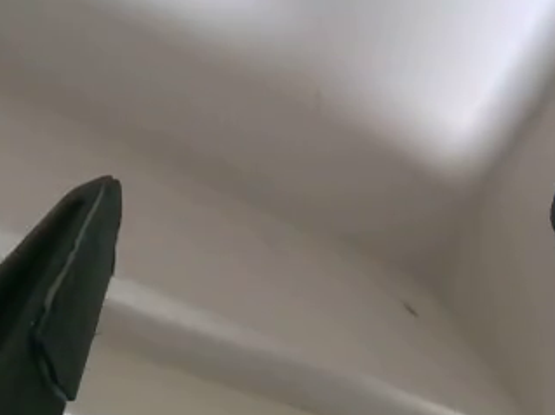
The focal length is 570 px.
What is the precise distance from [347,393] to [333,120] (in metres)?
0.150

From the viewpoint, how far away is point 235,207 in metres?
0.284

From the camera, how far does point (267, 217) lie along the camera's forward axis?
11.54 inches

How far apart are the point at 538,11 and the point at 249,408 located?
0.785 feet

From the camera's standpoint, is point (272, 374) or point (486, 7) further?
point (486, 7)

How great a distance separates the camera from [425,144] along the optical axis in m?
0.307

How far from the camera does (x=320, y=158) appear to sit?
30.4 centimetres

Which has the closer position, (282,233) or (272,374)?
(272,374)

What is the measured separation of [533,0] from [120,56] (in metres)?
0.206

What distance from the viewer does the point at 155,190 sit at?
25.3 centimetres

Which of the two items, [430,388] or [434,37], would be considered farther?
[434,37]

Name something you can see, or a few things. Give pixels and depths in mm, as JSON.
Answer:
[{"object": "drawer", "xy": [460, 162], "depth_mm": 312}]

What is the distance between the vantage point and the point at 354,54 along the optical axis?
11.17 inches

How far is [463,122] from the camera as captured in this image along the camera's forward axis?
0.998 ft

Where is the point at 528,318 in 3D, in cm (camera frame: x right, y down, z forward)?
(10.7, 4.8, 23.9)

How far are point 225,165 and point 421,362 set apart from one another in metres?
0.139

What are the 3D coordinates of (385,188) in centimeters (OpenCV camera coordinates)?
(5.9, -1.1, 31.3)

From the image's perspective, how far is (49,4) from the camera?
10.25 inches
